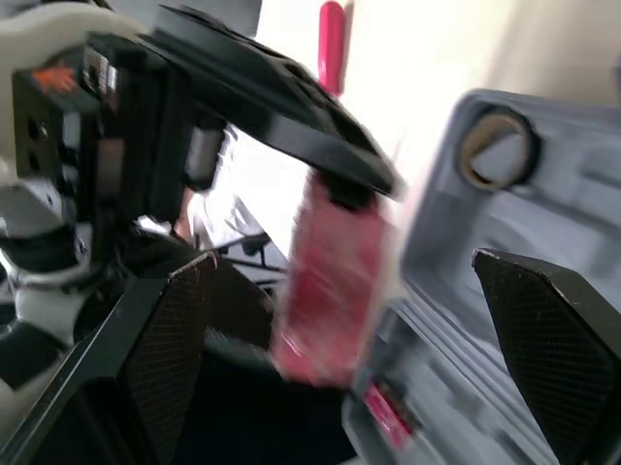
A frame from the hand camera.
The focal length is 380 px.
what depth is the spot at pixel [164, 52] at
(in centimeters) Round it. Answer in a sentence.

In this image, the depth of the spot at pixel [164, 52] is roughly 10 cm.

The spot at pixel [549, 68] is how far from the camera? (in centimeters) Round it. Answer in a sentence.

The camera is separated from the spot at pixel [549, 68] by 18 cm.

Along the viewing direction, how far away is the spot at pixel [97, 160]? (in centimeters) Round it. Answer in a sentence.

The distance between the lens and the spot at pixel [97, 160] is 10 cm.

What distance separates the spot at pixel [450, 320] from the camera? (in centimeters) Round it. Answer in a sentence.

The spot at pixel [450, 320] appears at a camera distance of 21 cm.

